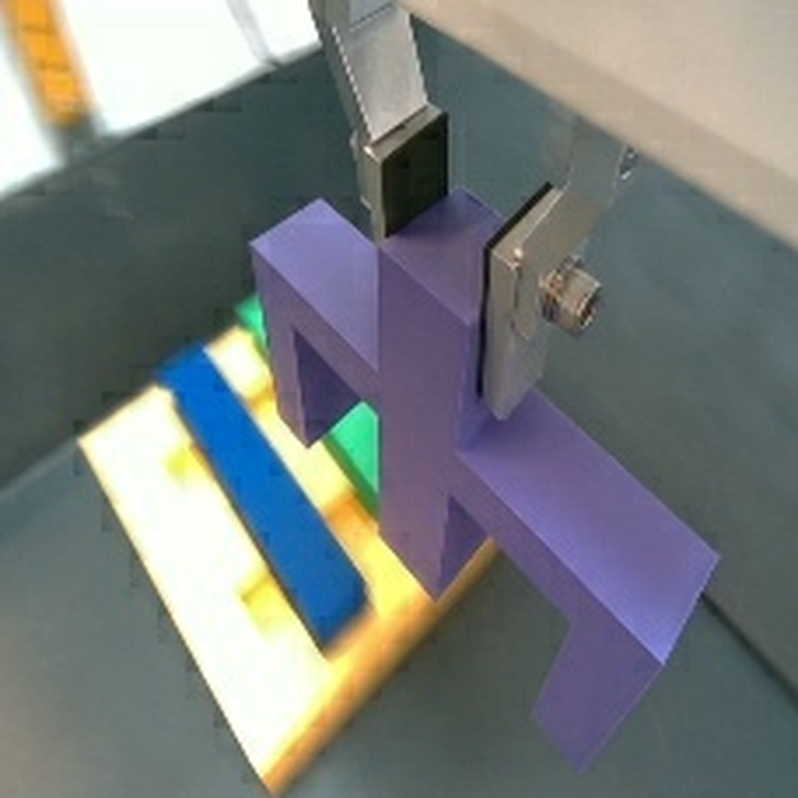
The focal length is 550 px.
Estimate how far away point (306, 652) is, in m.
0.339
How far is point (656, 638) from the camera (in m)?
0.131
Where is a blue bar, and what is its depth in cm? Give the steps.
Pixel: (320, 579)
Endpoints: (182, 359), (345, 620)
Size in pixels = √((345 − 182)² + (620 − 359)²) = 308 px
Actual size ≈ 19.6 cm
Depth = focal length × actual size / size in pixels = 550 × 19.6 / 308 = 35.0 cm
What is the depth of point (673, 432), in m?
0.432
